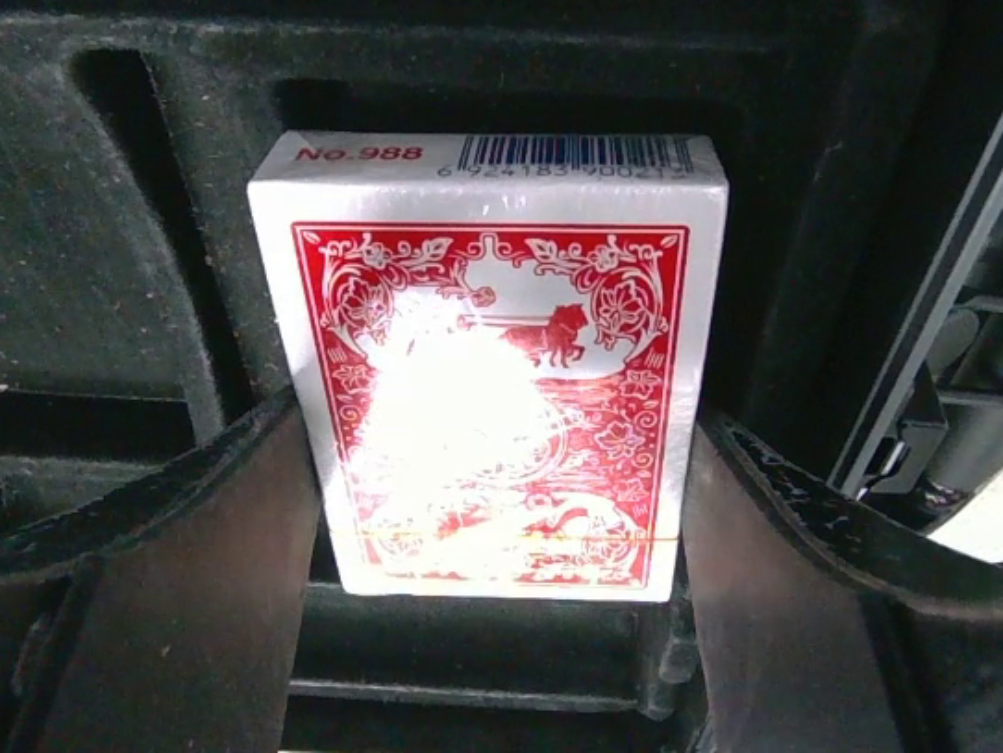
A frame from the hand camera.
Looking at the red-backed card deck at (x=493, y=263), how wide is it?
6.3 cm
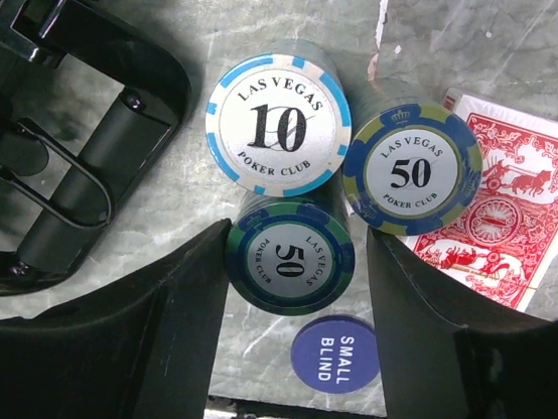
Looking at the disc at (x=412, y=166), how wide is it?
4.0 cm
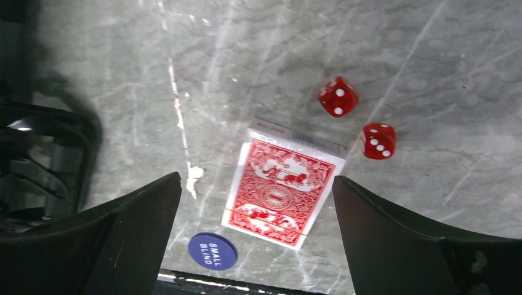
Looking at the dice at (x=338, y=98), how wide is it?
1.8 cm
